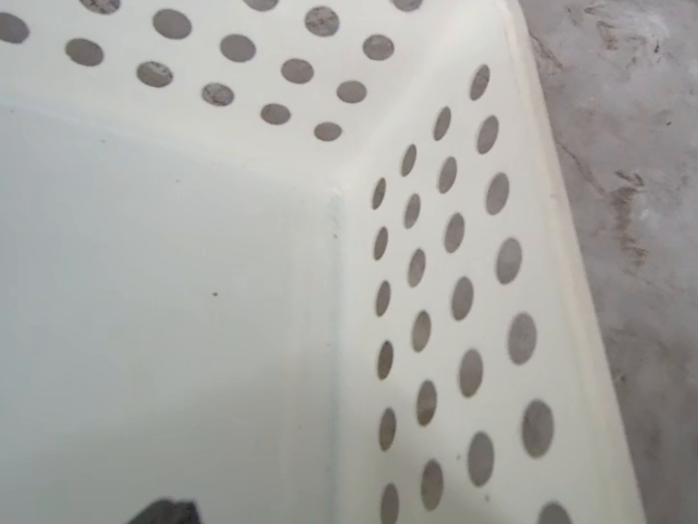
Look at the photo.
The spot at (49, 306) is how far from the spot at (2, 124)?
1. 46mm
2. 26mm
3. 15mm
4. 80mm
1
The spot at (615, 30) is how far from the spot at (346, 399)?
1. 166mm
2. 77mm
1
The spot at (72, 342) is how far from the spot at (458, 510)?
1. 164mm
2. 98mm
2
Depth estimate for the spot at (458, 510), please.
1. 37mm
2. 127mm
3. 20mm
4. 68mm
2
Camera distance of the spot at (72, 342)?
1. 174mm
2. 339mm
1
